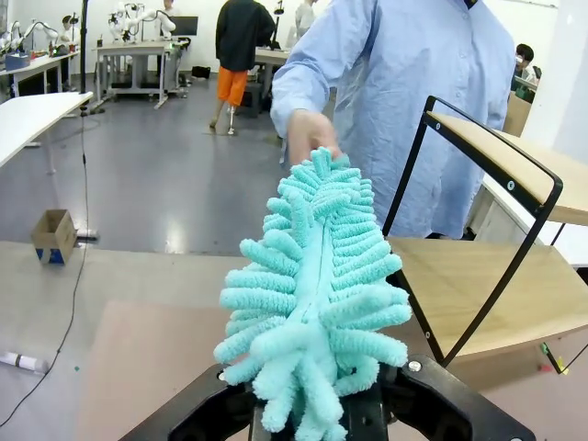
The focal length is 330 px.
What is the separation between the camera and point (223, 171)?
2776 mm

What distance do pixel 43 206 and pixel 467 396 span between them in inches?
107.34

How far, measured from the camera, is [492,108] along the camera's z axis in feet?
2.071

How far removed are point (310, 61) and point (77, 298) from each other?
161.6cm

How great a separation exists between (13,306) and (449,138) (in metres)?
1.992

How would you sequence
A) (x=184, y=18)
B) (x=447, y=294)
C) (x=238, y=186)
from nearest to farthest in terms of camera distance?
(x=447, y=294), (x=238, y=186), (x=184, y=18)

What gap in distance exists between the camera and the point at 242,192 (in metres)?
2.527

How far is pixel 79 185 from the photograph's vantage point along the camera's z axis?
90.20 inches

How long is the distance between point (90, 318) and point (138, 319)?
124.1 cm

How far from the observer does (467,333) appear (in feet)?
0.854

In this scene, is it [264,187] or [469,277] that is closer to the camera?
[469,277]

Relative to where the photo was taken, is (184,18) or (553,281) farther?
(184,18)

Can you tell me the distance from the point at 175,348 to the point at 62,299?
145.3 centimetres

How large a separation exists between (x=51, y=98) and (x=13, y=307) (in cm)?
112.6

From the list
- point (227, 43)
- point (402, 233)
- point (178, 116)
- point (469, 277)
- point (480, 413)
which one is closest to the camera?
point (480, 413)

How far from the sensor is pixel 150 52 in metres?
3.524

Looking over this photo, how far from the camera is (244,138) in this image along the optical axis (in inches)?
135.15

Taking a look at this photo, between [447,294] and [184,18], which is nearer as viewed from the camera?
[447,294]

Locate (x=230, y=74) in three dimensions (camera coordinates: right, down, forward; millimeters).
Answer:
(-663, -1563, 3172)

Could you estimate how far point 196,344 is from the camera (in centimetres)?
43.9

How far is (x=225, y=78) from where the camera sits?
320.4cm

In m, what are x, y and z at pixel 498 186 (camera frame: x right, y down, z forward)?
(0.842, -0.160, 1.190)

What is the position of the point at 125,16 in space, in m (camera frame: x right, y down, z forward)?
(-2.229, -2.770, 3.380)
